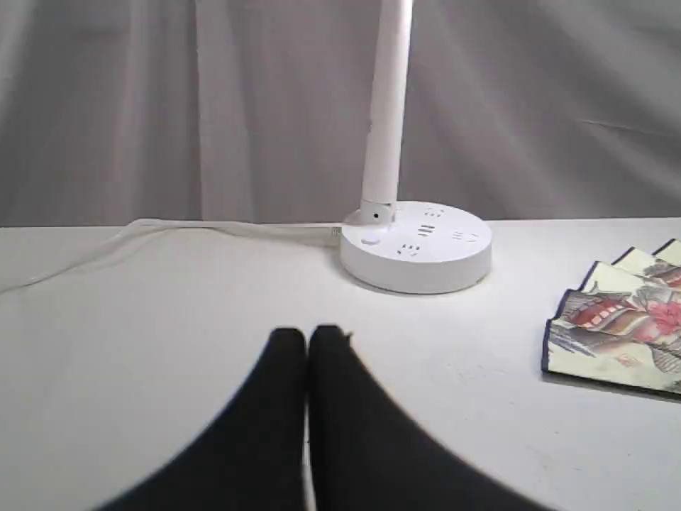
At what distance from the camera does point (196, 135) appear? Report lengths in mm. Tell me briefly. The range from the camera to point (196, 135) is 1299mm.
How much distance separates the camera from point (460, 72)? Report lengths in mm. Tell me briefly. The camera is separated from point (460, 72) by 1411mm.
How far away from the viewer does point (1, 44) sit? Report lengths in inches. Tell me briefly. Point (1, 44) is at a depth of 50.3in.
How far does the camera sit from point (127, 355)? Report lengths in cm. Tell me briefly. In camera coordinates, point (127, 355) has a depth of 48.6cm.
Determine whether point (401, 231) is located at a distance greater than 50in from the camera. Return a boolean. False
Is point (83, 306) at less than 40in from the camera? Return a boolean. True
